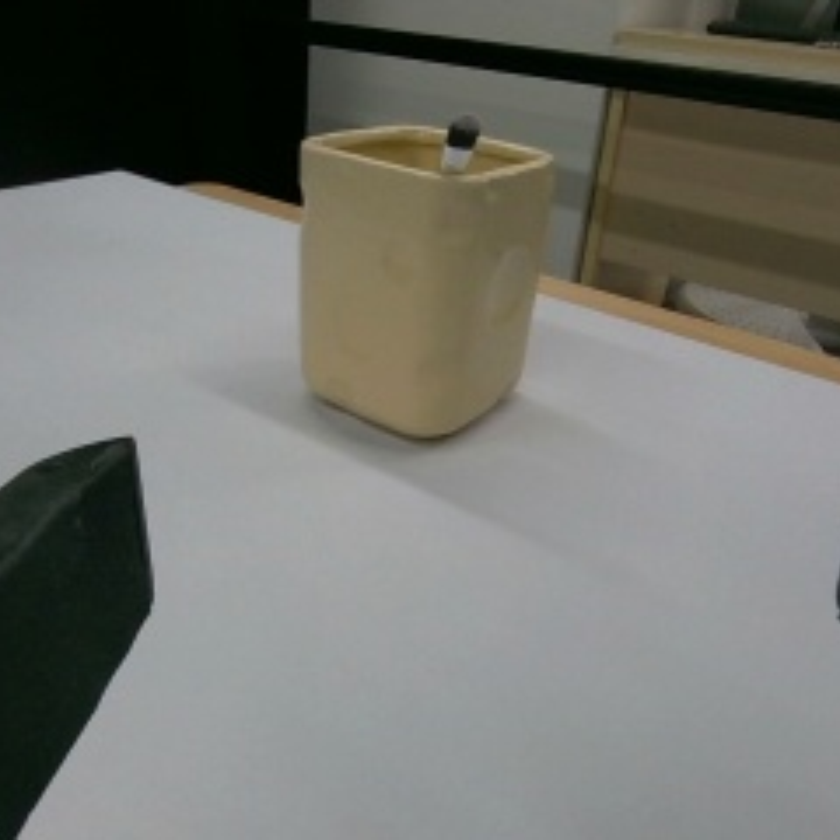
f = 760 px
Planning a pinch grasp on the cup: how wide is it?
Approximately 94 mm.

Depth estimate for the cup, please.
It's roughly 267 mm from the lens.

